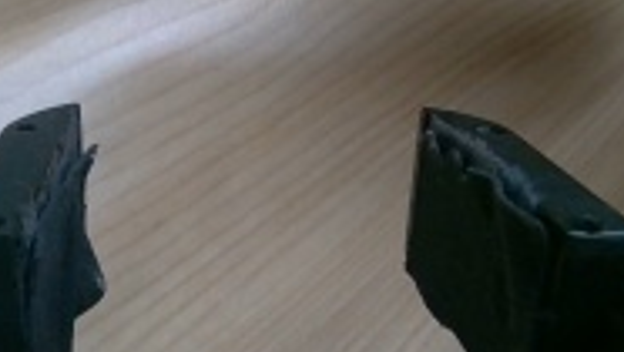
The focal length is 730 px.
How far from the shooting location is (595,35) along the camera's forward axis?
30.6 cm

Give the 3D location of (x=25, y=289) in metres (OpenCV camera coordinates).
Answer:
(-0.030, 0.012, 0.073)

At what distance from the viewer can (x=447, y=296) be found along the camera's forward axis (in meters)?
0.100

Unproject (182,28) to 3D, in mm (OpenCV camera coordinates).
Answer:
(-36, -41, 198)

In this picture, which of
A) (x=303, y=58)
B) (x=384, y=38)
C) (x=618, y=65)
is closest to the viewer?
(x=303, y=58)

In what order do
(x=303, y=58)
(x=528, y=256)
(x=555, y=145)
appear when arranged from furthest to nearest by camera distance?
(x=555, y=145), (x=303, y=58), (x=528, y=256)

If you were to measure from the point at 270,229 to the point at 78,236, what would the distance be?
0.101 m

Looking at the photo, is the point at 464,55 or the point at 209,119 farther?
the point at 464,55

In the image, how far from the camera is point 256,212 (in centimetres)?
19.2

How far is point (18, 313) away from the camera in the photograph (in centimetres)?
7.2

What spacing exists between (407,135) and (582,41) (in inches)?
4.19

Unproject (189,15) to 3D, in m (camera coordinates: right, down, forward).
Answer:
(-0.035, -0.045, 0.201)

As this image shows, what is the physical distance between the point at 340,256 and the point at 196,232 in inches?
1.69

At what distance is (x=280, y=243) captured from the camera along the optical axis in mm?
193

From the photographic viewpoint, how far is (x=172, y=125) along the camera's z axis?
187 mm

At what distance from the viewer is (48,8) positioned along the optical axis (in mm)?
177

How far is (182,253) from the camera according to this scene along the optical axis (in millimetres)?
176

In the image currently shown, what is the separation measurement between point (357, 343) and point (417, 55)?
10.0 cm

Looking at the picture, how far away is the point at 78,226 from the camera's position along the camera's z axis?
0.093 metres

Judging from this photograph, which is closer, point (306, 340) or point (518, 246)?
point (518, 246)

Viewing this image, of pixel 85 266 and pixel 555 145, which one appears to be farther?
pixel 555 145

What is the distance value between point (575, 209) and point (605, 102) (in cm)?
22.8
